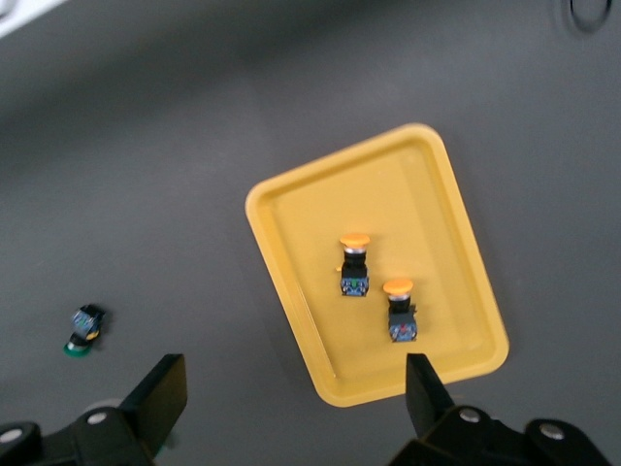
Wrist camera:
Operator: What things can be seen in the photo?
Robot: A yellow tray, three small dark objects with coloured round ends, and the black fingers of a gripper are in view.
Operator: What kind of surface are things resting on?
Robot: A plain grey surface.
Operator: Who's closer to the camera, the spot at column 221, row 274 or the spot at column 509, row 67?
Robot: The spot at column 509, row 67.
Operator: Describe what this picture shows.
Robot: A camera looks down past two black gripper fingers at a yellow tray holding two small dark objects with orange tops, while a similar object with a green end lies outside the tray to the left.
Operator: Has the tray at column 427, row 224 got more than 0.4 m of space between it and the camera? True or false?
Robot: True.
